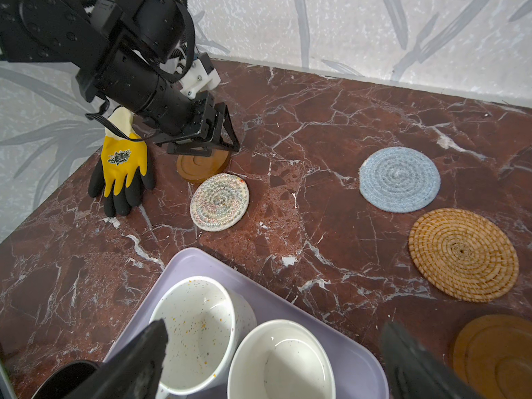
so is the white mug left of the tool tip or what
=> no
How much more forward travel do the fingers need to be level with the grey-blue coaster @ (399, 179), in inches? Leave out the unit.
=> 10
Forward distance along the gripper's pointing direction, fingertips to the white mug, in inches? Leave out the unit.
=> 4
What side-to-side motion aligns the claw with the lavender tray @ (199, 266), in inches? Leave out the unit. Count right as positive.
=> -4
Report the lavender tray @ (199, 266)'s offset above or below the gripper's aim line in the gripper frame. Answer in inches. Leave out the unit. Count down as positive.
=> 6
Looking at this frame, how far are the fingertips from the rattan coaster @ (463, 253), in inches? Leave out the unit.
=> 11
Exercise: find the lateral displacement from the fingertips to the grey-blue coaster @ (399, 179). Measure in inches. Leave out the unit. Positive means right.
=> 8
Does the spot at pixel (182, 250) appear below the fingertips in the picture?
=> no
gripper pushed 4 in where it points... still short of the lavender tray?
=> yes
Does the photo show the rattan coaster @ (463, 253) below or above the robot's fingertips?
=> above
